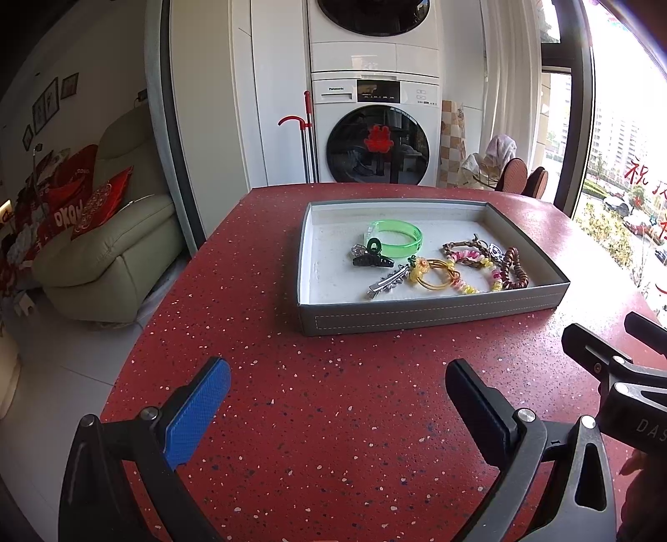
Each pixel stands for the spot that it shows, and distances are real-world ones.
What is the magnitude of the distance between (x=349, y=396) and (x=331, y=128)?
115.3cm

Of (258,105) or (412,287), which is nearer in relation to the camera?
(412,287)

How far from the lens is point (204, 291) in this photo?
27.0 cm

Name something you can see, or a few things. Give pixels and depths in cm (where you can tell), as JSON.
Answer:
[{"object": "washing machine", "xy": [377, 138], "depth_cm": 102.2}, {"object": "beige sofa", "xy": [109, 234]}, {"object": "green bangle", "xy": [398, 234]}, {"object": "yellow flower hair tie", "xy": [436, 273]}, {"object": "grey tray", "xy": [434, 322], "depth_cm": 21.0}, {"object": "mop", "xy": [307, 138], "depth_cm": 87.2}]

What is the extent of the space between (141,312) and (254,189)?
0.96 m

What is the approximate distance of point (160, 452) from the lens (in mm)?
47

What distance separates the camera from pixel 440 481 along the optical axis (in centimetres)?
11.5

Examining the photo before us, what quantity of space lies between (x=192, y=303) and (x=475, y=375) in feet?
0.90

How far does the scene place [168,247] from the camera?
0.97m

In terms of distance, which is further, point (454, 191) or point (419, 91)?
point (419, 91)

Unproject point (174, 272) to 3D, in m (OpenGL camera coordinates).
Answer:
(-0.854, 0.070, -1.164)

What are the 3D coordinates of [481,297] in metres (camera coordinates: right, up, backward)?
(0.122, -0.010, -0.193)

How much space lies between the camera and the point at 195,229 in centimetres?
102.1

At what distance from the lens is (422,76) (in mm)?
824

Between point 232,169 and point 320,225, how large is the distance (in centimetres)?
72.0

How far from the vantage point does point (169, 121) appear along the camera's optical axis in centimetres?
69.5

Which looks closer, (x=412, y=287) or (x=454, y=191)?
(x=412, y=287)

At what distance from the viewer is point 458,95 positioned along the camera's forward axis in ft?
3.16
